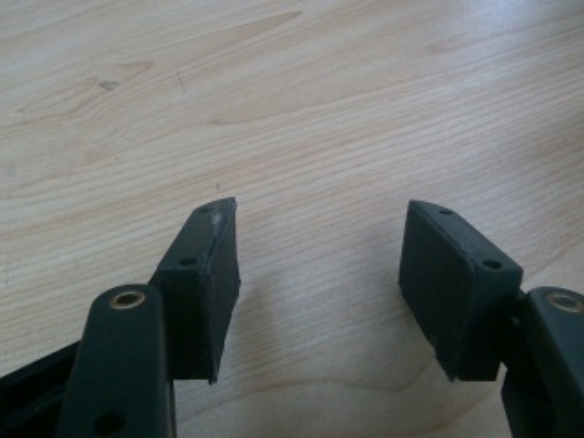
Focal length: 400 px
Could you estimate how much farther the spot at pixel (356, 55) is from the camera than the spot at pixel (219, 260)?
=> About 8.1 centimetres.
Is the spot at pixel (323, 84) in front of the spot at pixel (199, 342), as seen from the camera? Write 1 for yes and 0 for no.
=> 0
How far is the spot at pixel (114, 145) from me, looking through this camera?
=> About 15.3 centimetres.
